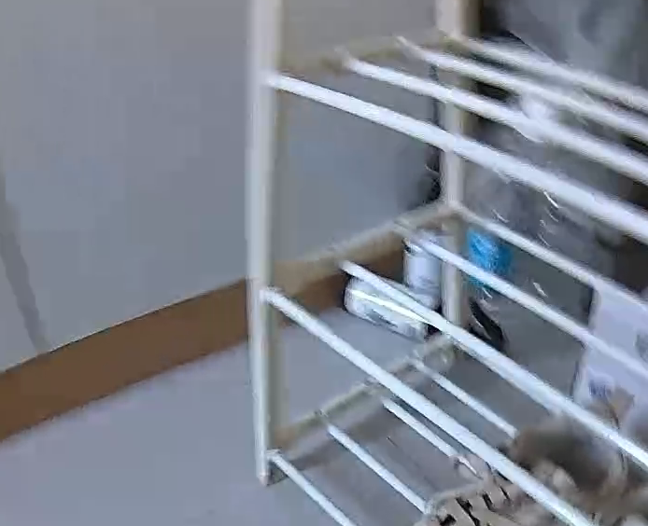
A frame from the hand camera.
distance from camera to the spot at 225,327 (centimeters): 80
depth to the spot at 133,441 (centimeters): 69
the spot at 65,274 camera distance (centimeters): 66
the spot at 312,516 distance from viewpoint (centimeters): 60
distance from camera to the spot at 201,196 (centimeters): 70
